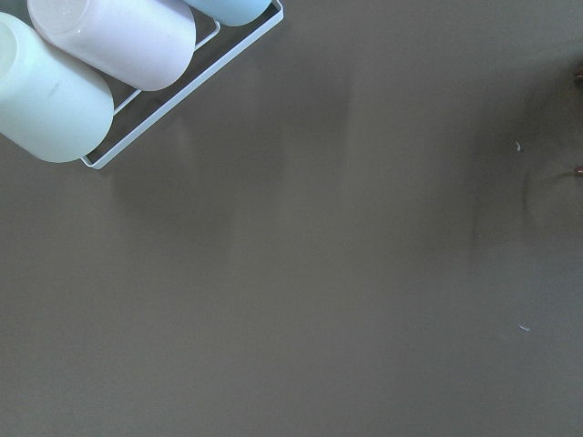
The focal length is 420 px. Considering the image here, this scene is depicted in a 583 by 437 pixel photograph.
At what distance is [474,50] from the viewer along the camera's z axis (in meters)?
0.391

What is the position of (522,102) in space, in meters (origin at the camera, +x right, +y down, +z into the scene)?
(0.211, -0.109, 0.388)

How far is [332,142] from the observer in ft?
1.273

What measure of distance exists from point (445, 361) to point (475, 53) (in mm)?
283

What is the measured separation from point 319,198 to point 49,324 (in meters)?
0.269

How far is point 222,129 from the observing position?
1.280 feet

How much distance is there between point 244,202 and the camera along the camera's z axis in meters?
0.386

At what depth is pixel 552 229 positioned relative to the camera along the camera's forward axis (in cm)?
38.1

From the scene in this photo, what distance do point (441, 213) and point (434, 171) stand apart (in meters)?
0.039

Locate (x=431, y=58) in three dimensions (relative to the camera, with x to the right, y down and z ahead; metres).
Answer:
(0.129, -0.150, 0.391)

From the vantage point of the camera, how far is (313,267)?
382 mm

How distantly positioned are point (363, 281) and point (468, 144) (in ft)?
0.517

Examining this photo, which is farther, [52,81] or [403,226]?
[403,226]

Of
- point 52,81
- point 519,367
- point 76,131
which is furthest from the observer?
point 519,367

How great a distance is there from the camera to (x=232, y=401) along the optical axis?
37.7 cm

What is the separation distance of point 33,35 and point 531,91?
39.8 centimetres

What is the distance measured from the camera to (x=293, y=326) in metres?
0.380

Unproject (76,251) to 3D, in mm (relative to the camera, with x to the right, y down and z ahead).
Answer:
(-196, 28, 385)

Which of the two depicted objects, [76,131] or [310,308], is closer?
[76,131]

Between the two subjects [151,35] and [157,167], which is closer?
[151,35]

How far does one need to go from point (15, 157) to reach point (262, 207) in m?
0.234

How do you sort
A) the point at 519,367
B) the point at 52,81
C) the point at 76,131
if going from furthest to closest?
the point at 519,367
the point at 76,131
the point at 52,81

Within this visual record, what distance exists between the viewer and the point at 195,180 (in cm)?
38.8
